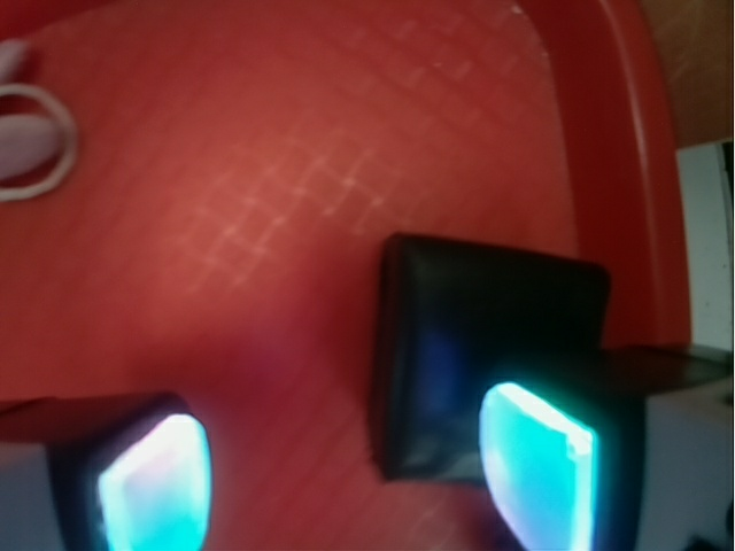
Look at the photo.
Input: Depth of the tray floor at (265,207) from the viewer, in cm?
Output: It's 8.9 centimetres away.
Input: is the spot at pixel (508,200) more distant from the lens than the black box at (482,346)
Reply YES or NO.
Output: YES
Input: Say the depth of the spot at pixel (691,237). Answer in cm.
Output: The depth is 10.1 centimetres.
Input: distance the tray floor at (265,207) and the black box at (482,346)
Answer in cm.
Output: ~5.7 centimetres
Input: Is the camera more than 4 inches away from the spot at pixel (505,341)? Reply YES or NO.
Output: NO
